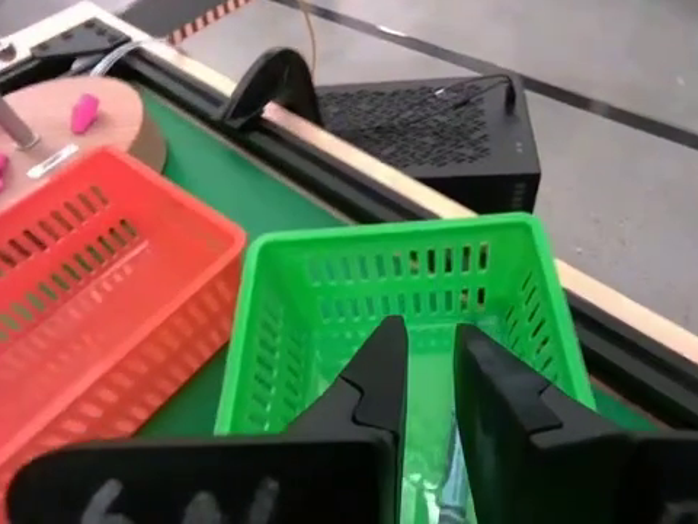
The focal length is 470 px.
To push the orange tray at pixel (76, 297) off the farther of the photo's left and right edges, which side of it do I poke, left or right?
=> left
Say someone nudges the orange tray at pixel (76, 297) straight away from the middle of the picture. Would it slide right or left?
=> left
